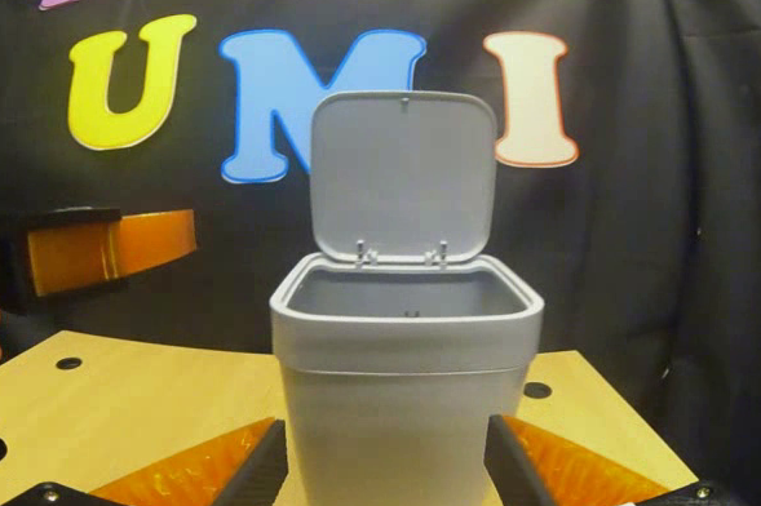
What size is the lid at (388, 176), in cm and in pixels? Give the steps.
Real size ≈ 19.5 cm
Edges: (310, 174), (494, 179)
Size in pixels = √((494 − 310)² + (179 − 174)²) = 184 px
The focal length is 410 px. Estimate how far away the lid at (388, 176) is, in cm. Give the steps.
Distance = focal length × real size ÷ size in pixels = 410 × 19.5 ÷ 184 = 43.5 cm
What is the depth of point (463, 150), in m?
0.413
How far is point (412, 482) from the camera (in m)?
0.308
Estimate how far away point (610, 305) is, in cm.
74.6
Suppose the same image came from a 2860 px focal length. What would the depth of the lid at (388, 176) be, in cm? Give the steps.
Distance = focal length × real size ÷ size in pixels = 2860 × 19.5 ÷ 184 = 303.1 cm
